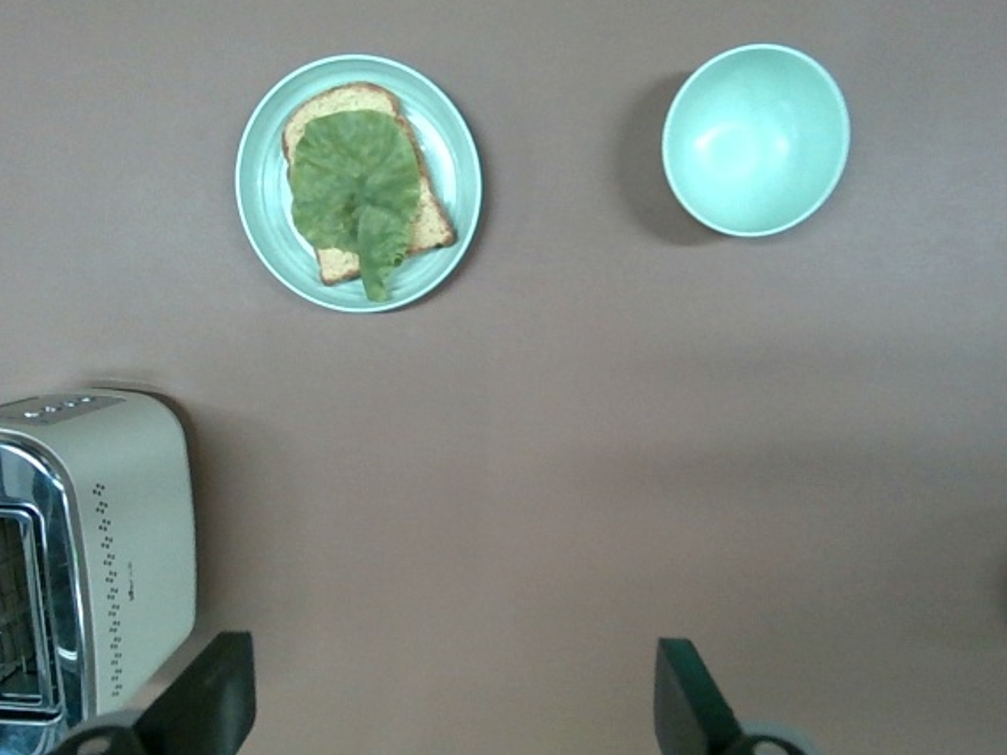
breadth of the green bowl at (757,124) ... 5 inches
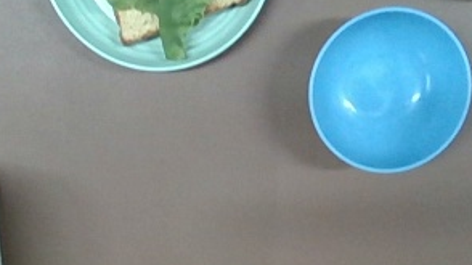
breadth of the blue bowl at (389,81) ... 5 inches
